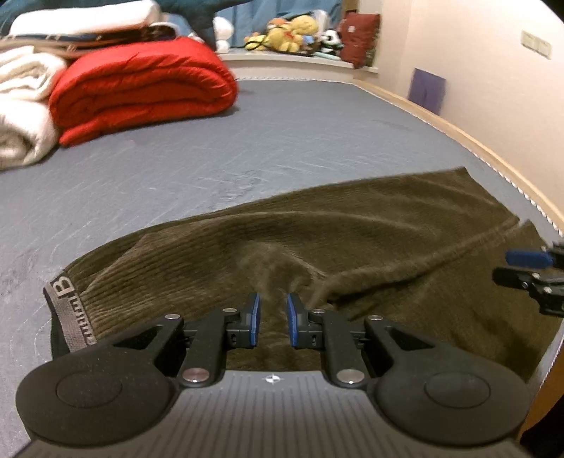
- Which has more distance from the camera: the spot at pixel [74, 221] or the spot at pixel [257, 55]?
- the spot at pixel [257, 55]
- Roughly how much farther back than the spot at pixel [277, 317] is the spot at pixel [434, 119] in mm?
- 685 mm
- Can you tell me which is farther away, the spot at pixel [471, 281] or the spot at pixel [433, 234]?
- the spot at pixel [433, 234]
